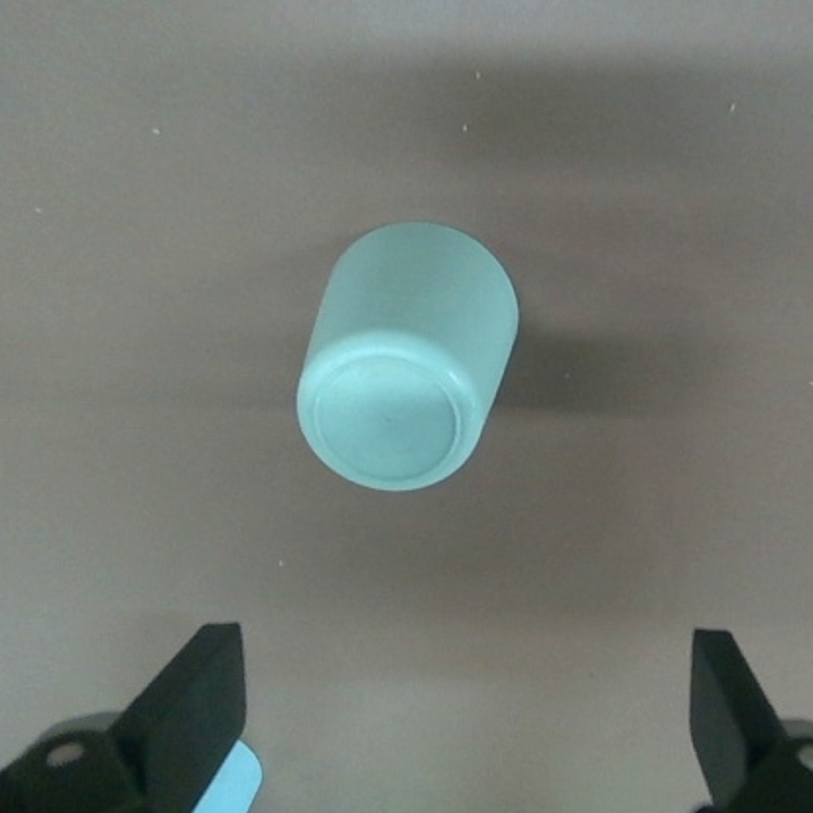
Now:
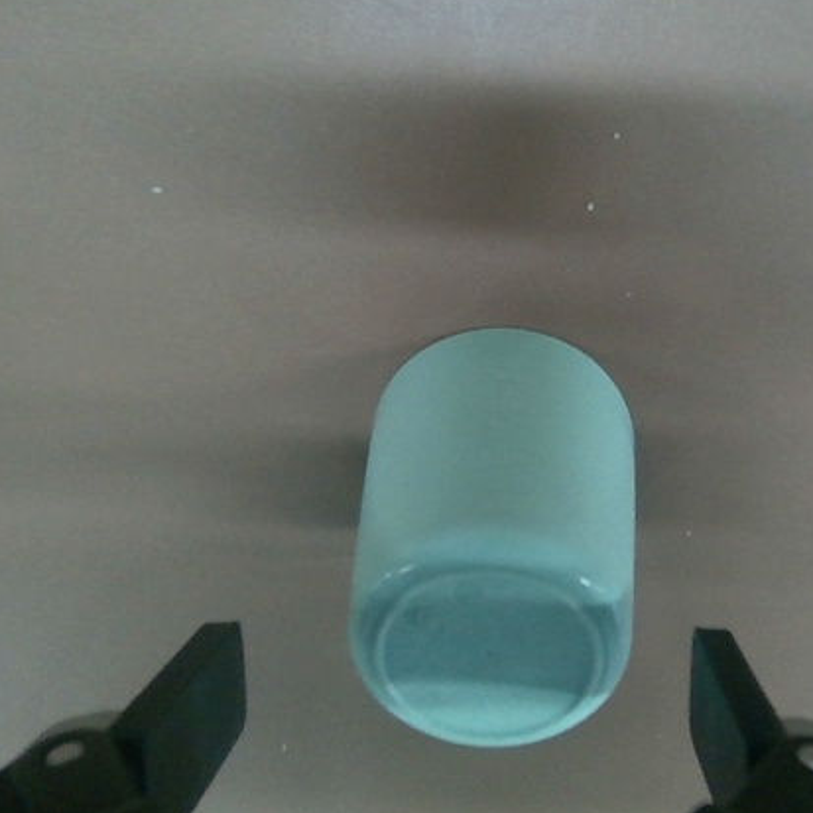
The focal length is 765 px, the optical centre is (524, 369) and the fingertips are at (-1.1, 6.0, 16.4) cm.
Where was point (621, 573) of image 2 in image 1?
[483, 376]
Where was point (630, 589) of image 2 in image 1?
[492, 391]
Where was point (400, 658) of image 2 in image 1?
[329, 421]
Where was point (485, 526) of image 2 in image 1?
[382, 335]
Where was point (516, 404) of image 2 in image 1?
[418, 264]
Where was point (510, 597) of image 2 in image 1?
[401, 381]
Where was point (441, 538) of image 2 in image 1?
[353, 337]
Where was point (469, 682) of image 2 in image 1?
[376, 440]
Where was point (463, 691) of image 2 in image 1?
[373, 446]
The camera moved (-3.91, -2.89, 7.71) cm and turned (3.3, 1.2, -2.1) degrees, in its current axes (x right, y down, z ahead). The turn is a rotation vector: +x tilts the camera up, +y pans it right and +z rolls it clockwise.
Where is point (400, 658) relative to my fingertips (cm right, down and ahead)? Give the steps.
Same point in image 1: (329, 421)
Lens distortion: small
With the camera's turn undone = (329, 421) rotated by (-3.3, -1.2, 2.1) degrees = (308, 458)
Shift in y = 458 - 658 = -200 px
Pixels from centre = 458 - 369 = 89 px
Depth = (focal length * move down - pixels from centre * move ahead) / shift = (765 * (-2.89) - 89 * 7.71) / (-200) = (-2210.85 - 686.19) / (-200) = -2897.04 / (-200) = 14.5 cm
Right of the camera = (x - centre x) * depth / focal length = (400 - 524) * 14.5 / 765 = -2.4 cm
Down from the camera = (y - centre y) * depth / focal length = (658 - 369) * 14.5 / 765 = 5.5 cm
Offset = (right, down, depth) - fingertips = (-2.4, 5.5, 14.5) - (-1.1, 6.0, 16.4) = (-1.3, -0.5, -1.9) cm
If I closed now, would that point be between the fingertips? yes
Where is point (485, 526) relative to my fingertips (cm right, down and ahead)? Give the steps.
Same point in image 1: (382, 335)
Lens distortion: small
With the camera's turn undone = (382, 335) rotated by (-3.3, -1.2, 2.1) degrees = (366, 374)
Shift in y = 374 - 526 = -152 px
Pixels from centre = 374 - 369 = 5 px
Depth = (focal length * move down - pixels from centre * move ahead) / shift = (765 * (-2.89) - 5 * 7.71) / (-152) = (-2210.85 - 38.55) / (-152) = -2249.4 / (-152) = 14.8 cm
Right of the camera = (x - centre x) * depth / focal length = (485 - 524) * 14.8 / 765 = -0.8 cm
Down from the camera = (y - centre y) * depth / focal length = (526 - 369) * 14.8 / 765 = 3.0 cm
Offset = (right, down, depth) - fingertips = (-0.8, 3.0, 14.8) - (-1.1, 6.0, 16.4) = (0.3, -3.0, -1.6) cm
If I closed now, would that point be between the fingertips? no
